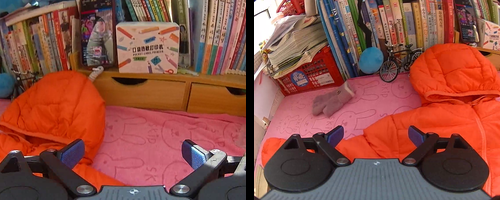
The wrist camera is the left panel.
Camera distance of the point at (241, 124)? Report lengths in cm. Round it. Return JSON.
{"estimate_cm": 29}
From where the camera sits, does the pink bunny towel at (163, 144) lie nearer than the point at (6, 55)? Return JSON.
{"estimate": true}
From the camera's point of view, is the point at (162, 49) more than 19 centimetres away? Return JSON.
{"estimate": true}
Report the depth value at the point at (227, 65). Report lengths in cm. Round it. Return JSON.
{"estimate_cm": 29}
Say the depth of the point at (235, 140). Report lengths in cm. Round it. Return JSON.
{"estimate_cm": 26}
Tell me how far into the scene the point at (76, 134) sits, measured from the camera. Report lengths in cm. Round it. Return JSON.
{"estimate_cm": 23}
